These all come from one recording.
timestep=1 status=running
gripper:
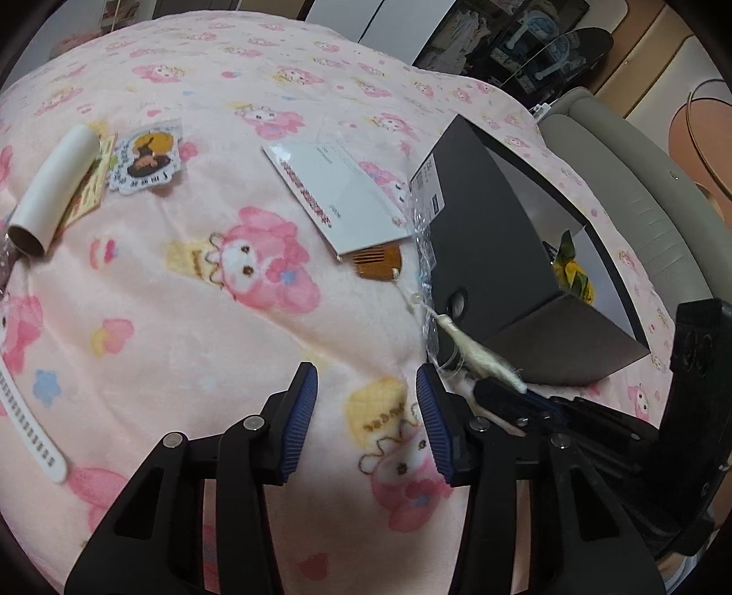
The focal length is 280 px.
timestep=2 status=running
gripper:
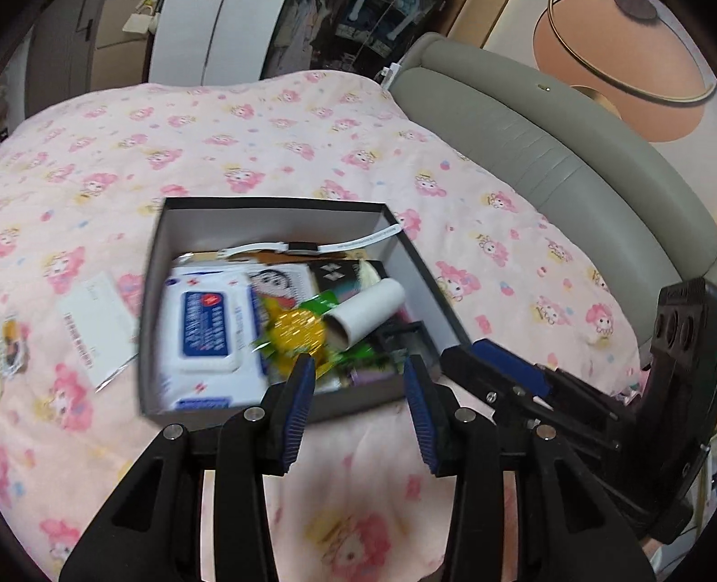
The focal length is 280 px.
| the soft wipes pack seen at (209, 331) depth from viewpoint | 22 cm |
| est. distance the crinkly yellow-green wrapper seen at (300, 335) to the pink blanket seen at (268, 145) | 56 cm |
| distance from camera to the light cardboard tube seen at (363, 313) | 28 cm |
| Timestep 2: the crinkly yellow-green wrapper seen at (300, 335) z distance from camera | 23 cm |
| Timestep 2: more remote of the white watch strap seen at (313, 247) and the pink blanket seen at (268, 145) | The pink blanket |
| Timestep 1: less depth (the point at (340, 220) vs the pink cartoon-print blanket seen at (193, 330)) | The pink cartoon-print blanket seen at (193, 330) |
